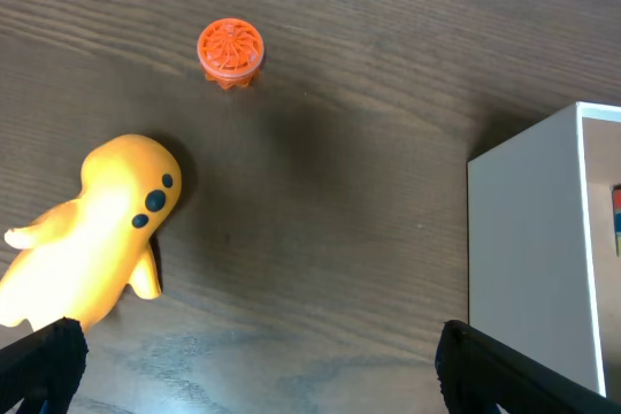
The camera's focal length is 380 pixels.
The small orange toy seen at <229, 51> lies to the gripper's left.
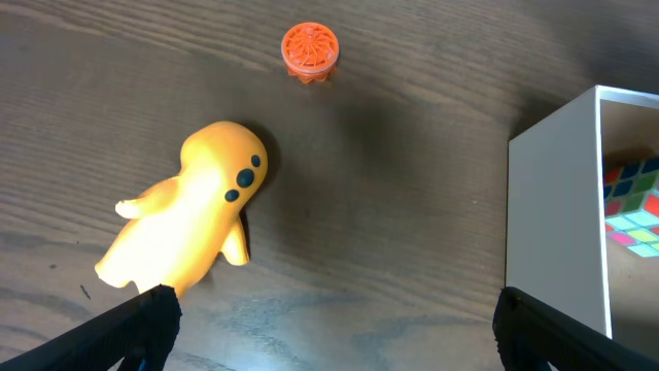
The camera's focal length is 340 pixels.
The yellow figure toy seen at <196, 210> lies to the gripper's left.
